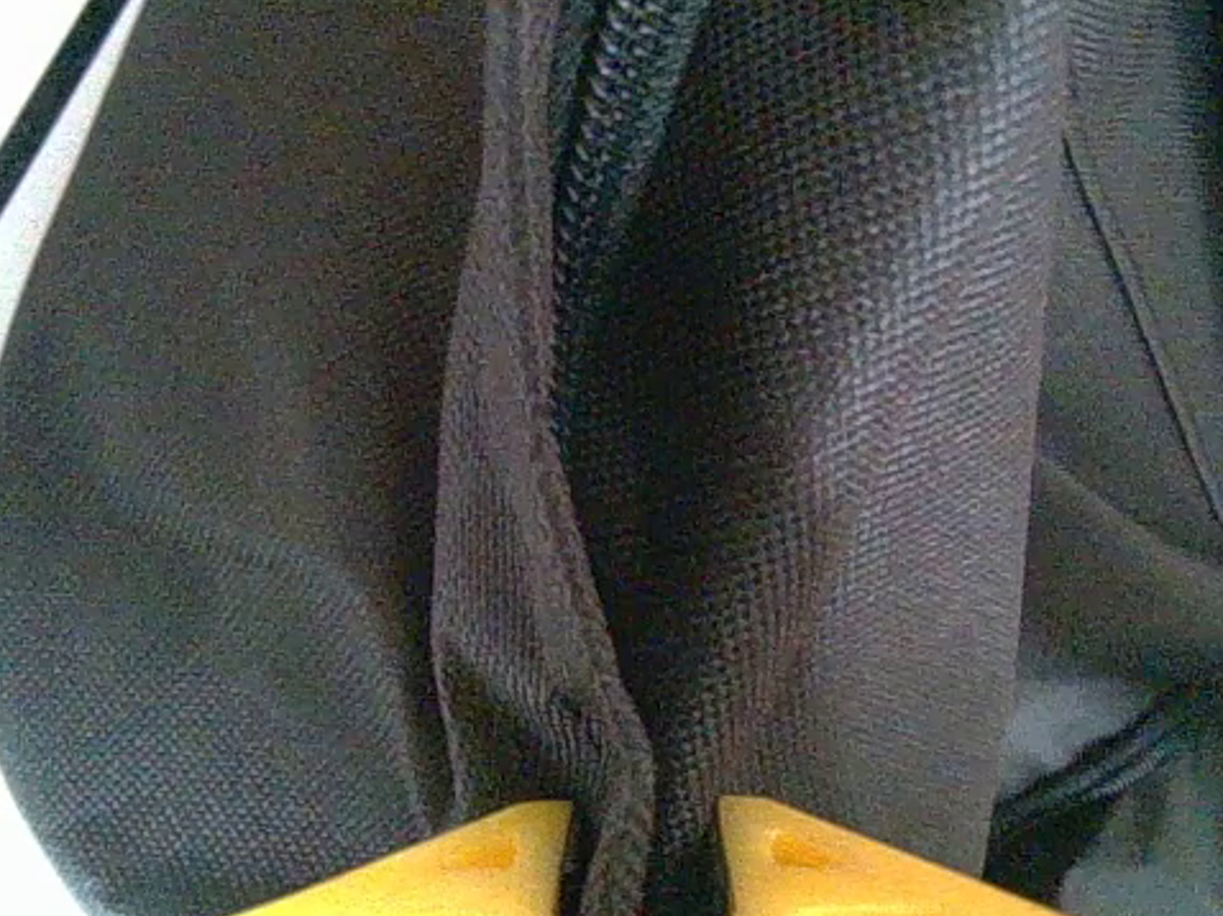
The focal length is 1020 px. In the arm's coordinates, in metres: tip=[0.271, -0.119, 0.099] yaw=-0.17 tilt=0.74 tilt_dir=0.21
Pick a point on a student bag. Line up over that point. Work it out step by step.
Student bag: at (837, 372)
Going straight down, the gripper lands at: (419, 702)
Error right in the picture ≈ 0.014 m
Error up in the picture ≈ 0.044 m
Picture right, in the arm's axes = (cos(yaw), sin(yaw)) = (cos(-0.17), sin(-0.17)) = (0.986, -0.169)
Picture up, in the arm's axes = (-sin(yaw), cos(yaw)) = (0.169, 0.986)
Move = error right × picture right + error up × picture up = 0.014 × (0.986, -0.169) + 0.044 × (0.169, 0.986) = (0.021, 0.041) m
Target = tip + move = (0.271, -0.119) + (0.021, 0.041) = (0.292, -0.078) m
Distance to move = √(0.021² + 0.041²) = 0.046 m
Already lined up (within 0.02 m)? 0.046 ≥ 0.02, so no
